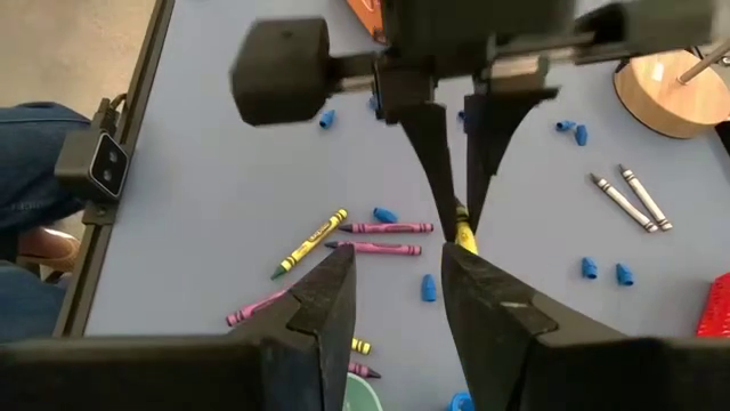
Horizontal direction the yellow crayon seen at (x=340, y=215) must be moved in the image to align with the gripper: right.
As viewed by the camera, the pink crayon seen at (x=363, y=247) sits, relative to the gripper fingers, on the left.
